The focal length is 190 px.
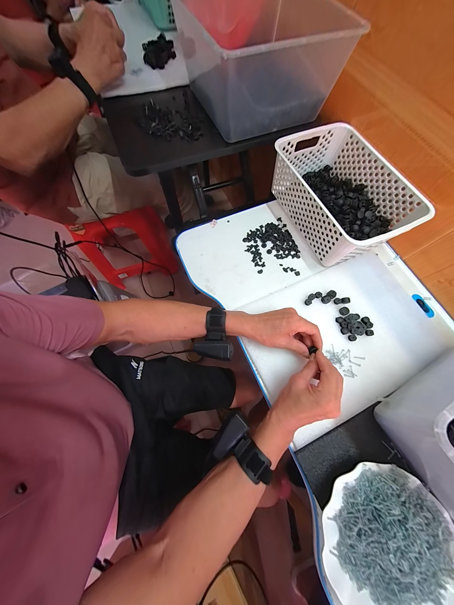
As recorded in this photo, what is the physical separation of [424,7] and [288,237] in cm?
38.5

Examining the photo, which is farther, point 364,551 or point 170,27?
point 170,27

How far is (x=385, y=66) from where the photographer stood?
38.1cm

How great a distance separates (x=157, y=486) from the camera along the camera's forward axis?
42.1 centimetres

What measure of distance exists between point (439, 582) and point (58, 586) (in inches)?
17.85

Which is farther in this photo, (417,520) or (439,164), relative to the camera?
(439,164)

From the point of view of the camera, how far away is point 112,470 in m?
0.302

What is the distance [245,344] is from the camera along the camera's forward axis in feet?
1.258

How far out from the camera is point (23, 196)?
56.1 centimetres

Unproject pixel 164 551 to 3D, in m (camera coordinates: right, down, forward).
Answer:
(-0.078, 0.312, 0.242)

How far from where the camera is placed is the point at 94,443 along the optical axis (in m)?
0.293

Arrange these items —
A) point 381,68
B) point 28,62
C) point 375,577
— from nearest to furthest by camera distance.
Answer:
point 375,577 → point 381,68 → point 28,62

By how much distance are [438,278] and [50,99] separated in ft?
2.883

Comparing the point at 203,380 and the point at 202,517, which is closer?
the point at 202,517

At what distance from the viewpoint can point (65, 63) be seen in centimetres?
54.1

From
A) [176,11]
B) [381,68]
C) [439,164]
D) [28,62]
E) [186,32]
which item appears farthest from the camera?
[28,62]

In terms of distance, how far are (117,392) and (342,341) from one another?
1.469 ft

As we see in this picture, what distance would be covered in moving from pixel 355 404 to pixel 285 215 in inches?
17.50

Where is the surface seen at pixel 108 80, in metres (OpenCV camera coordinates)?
(-0.289, -0.540, 0.468)

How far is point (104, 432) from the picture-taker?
314 mm

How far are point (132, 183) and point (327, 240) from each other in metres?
0.624

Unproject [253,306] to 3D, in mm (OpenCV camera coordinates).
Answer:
(56, 8, 411)

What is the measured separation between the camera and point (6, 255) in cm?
128.7
